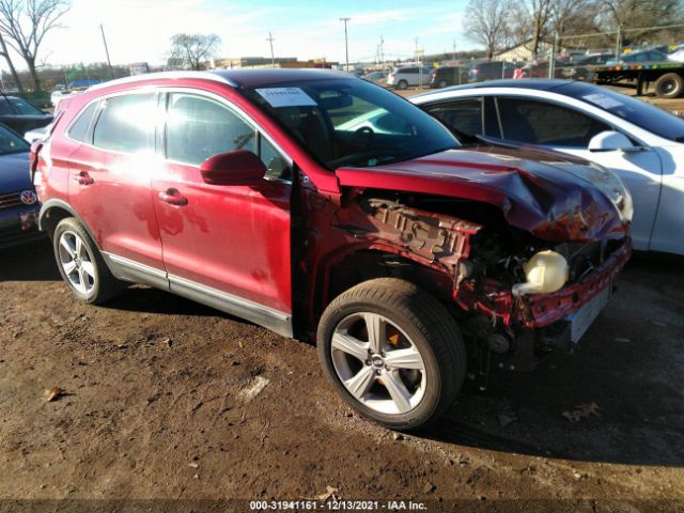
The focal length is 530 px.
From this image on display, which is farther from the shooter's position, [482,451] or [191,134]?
[191,134]

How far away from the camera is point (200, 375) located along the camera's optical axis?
347cm

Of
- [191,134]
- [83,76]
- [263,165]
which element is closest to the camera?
[263,165]

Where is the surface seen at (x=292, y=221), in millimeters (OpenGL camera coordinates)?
(-268, 188, -2848)

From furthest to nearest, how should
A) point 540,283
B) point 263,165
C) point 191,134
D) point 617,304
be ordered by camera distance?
point 617,304
point 191,134
point 263,165
point 540,283

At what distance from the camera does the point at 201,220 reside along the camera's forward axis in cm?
331

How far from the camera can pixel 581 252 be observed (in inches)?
112

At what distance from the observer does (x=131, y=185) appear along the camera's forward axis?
3.68 m

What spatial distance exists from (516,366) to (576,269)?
630mm

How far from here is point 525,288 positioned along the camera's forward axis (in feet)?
7.62

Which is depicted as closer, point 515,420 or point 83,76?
point 515,420

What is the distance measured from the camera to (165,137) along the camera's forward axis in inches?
139

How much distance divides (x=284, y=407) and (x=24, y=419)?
1556mm

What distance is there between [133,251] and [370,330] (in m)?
2.15

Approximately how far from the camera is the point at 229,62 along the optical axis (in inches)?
2835

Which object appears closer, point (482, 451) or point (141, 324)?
point (482, 451)

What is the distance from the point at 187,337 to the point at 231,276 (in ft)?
3.17

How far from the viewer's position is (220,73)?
3482 mm

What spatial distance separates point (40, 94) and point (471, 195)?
4080 centimetres

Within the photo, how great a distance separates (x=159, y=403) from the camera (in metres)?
3.20

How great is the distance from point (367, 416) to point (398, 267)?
838 mm

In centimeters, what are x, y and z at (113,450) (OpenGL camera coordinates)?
(-122, -104, -282)

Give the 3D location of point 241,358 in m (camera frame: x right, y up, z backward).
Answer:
(-0.70, -0.71, -3.65)
